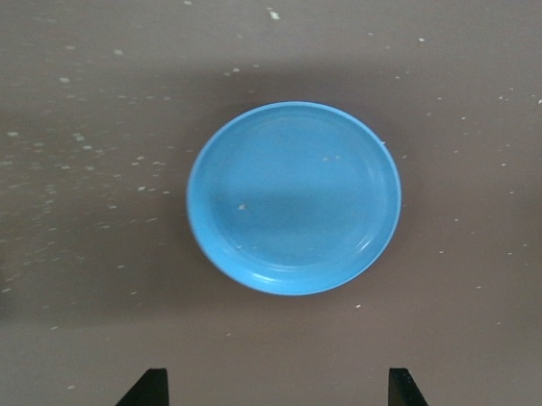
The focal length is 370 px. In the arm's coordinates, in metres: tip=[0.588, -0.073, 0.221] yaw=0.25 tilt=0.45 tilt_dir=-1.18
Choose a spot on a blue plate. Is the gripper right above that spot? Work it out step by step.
Blue plate: at (293, 197)
Spot straight below the gripper: (275, 181)
Offset right in the image ≈ 0.016 m
Offset up in the image ≈ -0.018 m
Image right, in the arm's axes = (cos(yaw), sin(yaw)) = (cos(0.25), sin(0.25)) = (0.969, 0.247)
Image up, in the arm's axes = (-sin(yaw), cos(yaw)) = (-0.247, 0.969)
Move = offset right × image right + offset up × image up = 0.016 × (0.969, 0.247) + (-0.018) × (-0.247, 0.969) = (0.020, -0.013) m
Goal = tip + move = (0.588, -0.073) + (0.020, -0.013) = (0.608, -0.086) m
Distance to move = √(0.020² + (-0.013)²) = 0.024 m
Lined up (within 0.02 m)? 0.024 ≥ 0.02, so no
